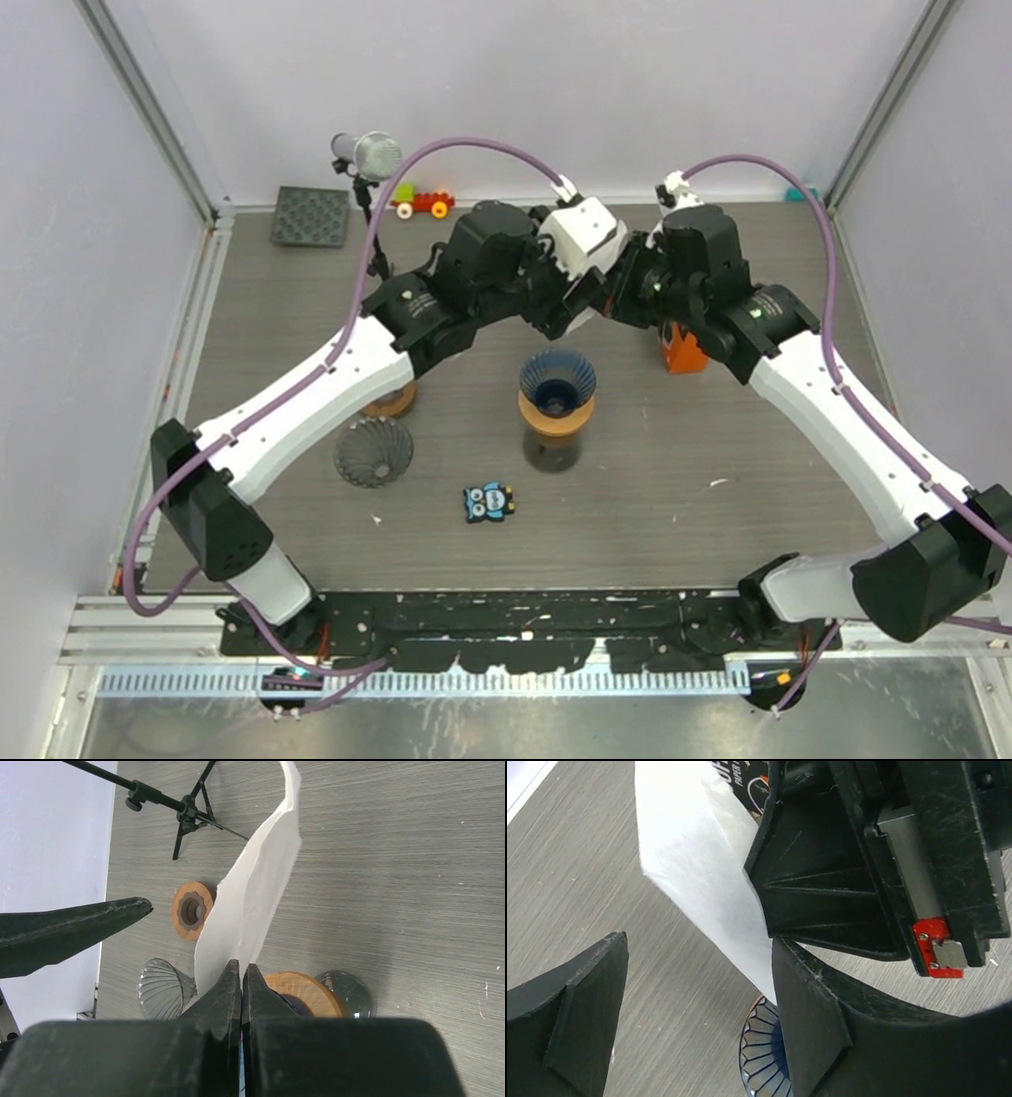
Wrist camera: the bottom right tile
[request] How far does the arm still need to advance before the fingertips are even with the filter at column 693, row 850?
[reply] 27mm
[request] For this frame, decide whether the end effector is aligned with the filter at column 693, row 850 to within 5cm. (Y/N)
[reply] Y
